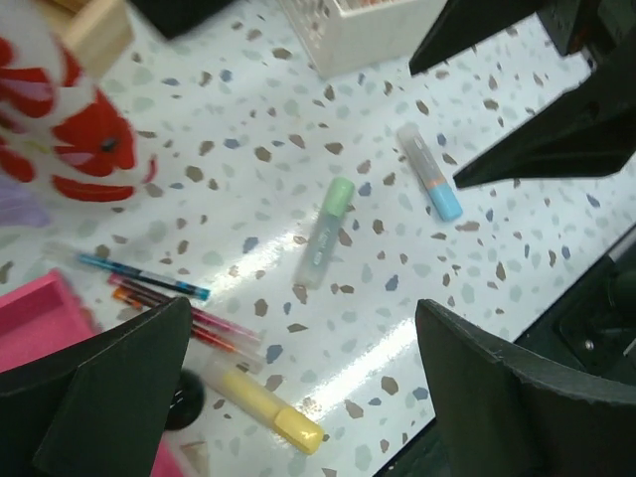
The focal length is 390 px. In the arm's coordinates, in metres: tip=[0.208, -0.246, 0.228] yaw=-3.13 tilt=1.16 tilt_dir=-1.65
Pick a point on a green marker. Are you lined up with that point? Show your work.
Green marker: pixel (312, 268)
Spot straight below the gripper: (264, 340)
Offset right in the image ~ 0.043 m
Offset up in the image ~ 0.069 m
Image right, in the arm's axes = (cos(yaw), sin(yaw)) = (cos(-3.13), sin(-3.13)) = (-1.000, -0.012)
Image up, in the arm's axes = (-sin(yaw), cos(yaw)) = (0.012, -1.000)
Move = offset right * image right + offset up * image up = 0.043 * (-1.000, -0.012) + 0.069 * (0.012, -1.000) = (-0.042, -0.070) m
Goal = tip + move = (0.208, -0.246) + (-0.042, -0.070) = (0.166, -0.316) m
Distance to move = sqrt((-0.042)**2 + (-0.070)**2) = 0.082 m
Lined up (within 0.02 m)? 0.082 >= 0.02, so no
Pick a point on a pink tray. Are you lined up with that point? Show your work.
Pink tray: pixel (43, 320)
Spot straight below the gripper: (264, 340)
Offset right in the image ~ -0.126 m
Offset up in the image ~ 0.000 m
Image right, in the arm's axes = (cos(yaw), sin(yaw)) = (cos(-3.13), sin(-3.13)) = (-1.000, -0.012)
Image up, in the arm's axes = (-sin(yaw), cos(yaw)) = (0.012, -1.000)
Move = offset right * image right + offset up * image up = -0.126 * (-1.000, -0.012) + 0.000 * (0.012, -1.000) = (0.126, 0.002) m
Goal = tip + move = (0.208, -0.246) + (0.126, 0.002) = (0.334, -0.244) m
Distance to move = sqrt(0.126**2 + 0.002**2) = 0.126 m
Lined up (within 0.02 m)? 0.126 >= 0.02, so no
